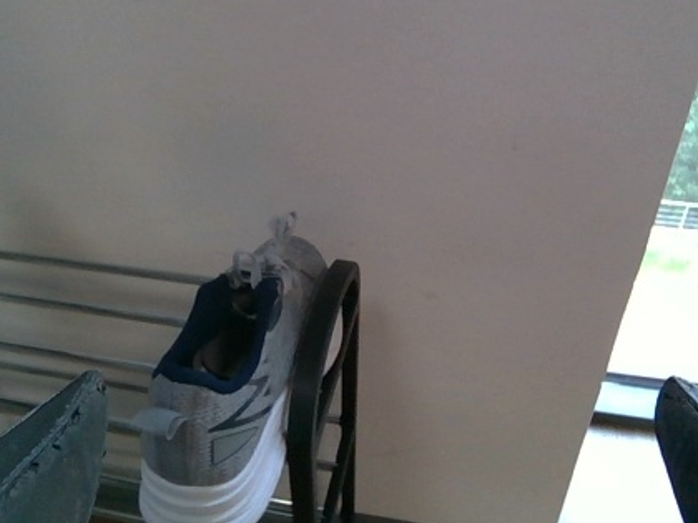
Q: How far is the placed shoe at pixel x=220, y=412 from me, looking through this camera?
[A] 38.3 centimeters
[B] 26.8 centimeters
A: A
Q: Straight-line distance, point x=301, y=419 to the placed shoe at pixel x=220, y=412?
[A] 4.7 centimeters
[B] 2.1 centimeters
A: A
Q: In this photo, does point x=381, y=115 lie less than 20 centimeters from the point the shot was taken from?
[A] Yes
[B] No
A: B
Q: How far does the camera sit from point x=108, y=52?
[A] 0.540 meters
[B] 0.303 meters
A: A
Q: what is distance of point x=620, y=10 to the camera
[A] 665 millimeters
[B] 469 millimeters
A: B
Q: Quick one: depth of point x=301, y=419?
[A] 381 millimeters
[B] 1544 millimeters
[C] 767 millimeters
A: A
